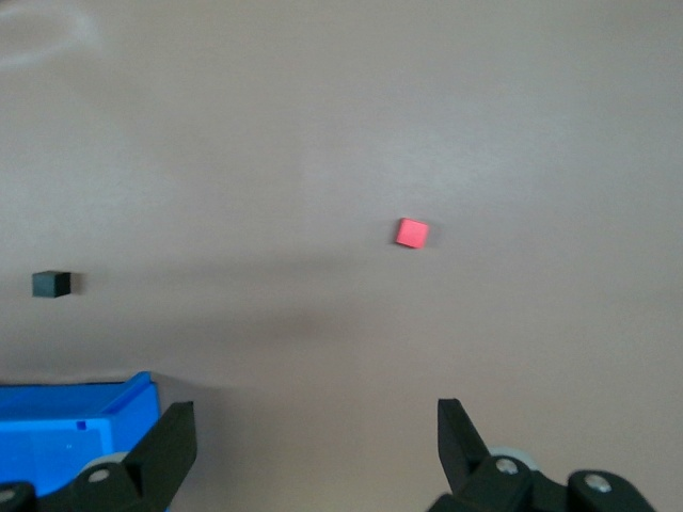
How wide should I open the fingers to get around the red cube at <412, 233>?
0.040 m
need distance the black cube at <50, 283> to the red cube at <412, 233>
0.534 m
